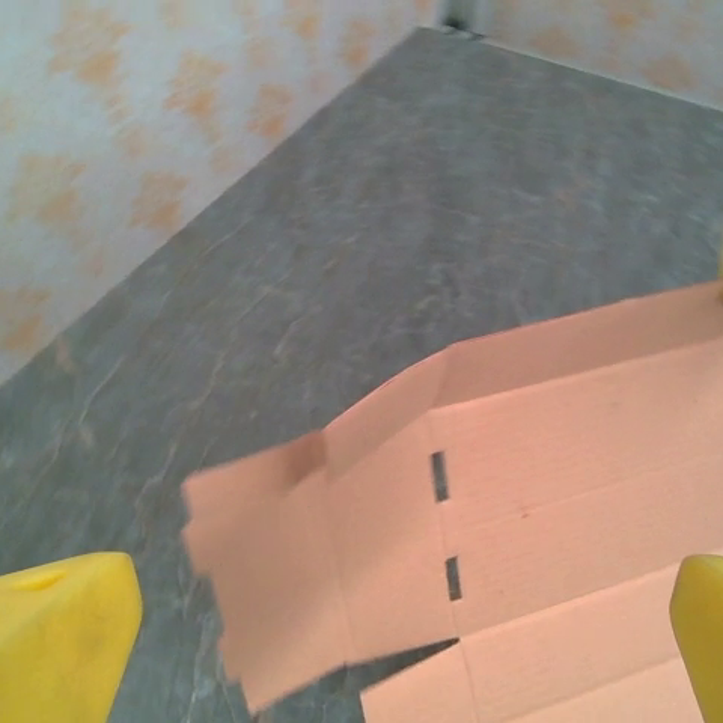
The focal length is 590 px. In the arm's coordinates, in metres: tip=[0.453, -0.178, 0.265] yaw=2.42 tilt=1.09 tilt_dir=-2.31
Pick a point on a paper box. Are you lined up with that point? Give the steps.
Paper box: pixel (509, 503)
Where the gripper would land if lowered vertically: (402, 707)
Offset right in the image ≈ 0.041 m
Offset up in the image ≈ 0.063 m
Image right, in the arm's axes = (cos(yaw), sin(yaw)) = (cos(2.42), sin(2.42)) = (-0.751, 0.661)
Image up, in the arm's axes = (-sin(yaw), cos(yaw)) = (-0.661, -0.751)
Move = offset right × image right + offset up × image up = 0.041 × (-0.751, 0.661) + 0.063 × (-0.661, -0.751) = (-0.072, -0.020) m
Goal = tip + move = (0.453, -0.178) + (-0.072, -0.020) = (0.381, -0.198) m
Length of the move = √((-0.072)² + (-0.020)²) = 0.075 m
Lined up (within 0.02 m)? 0.075 ≥ 0.02, so no
